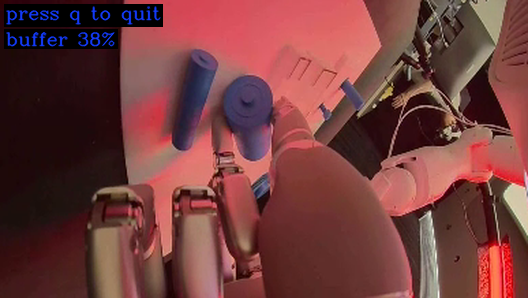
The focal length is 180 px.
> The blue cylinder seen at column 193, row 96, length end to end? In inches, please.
1.9
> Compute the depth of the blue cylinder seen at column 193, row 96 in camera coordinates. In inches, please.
3.3
